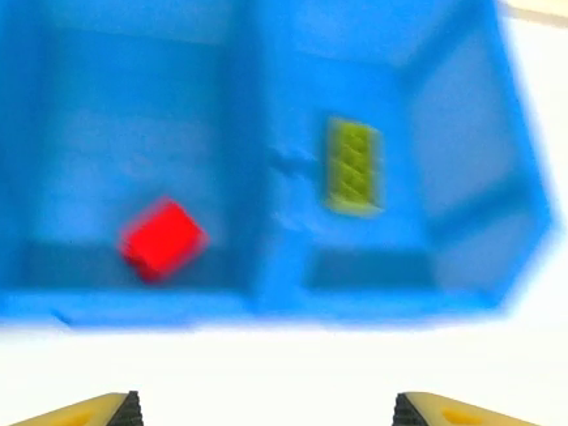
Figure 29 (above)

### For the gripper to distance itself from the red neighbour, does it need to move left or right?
right

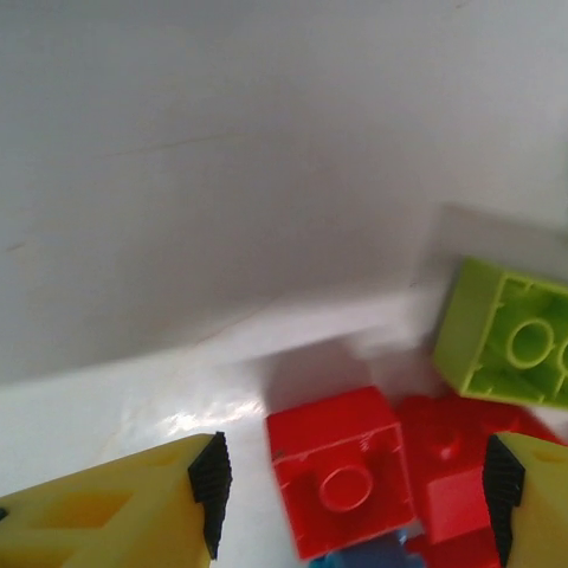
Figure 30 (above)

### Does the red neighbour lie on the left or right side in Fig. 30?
right

